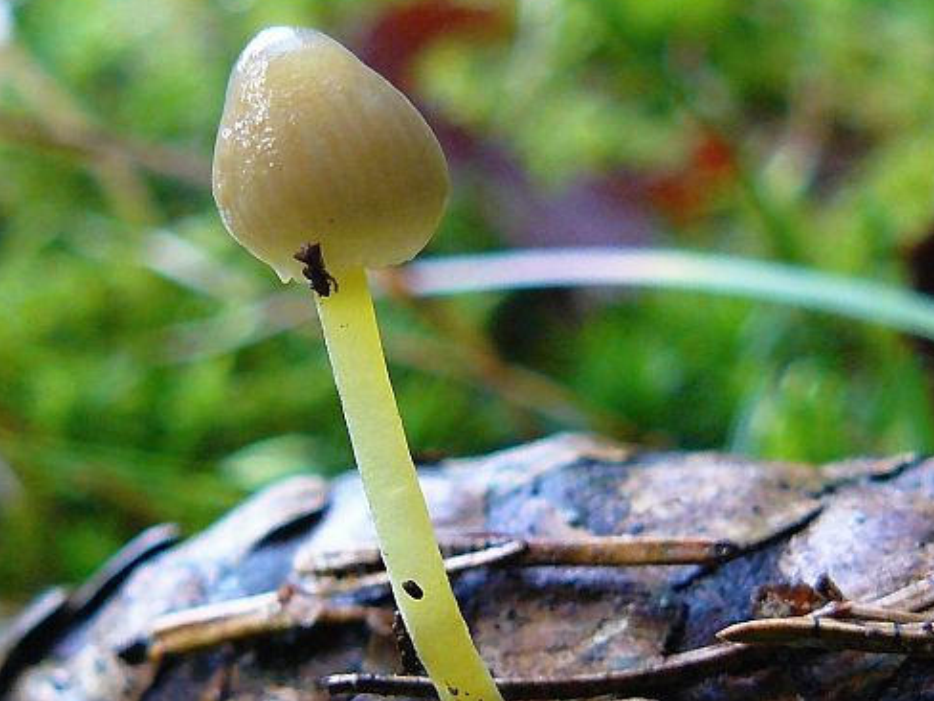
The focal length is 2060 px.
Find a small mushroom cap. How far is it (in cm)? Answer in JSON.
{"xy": [324, 158], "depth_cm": 8.4}
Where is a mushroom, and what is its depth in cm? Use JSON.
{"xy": [328, 226], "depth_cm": 8.5}
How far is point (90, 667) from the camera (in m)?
0.101
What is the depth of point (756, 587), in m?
0.090
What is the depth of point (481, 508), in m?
0.099
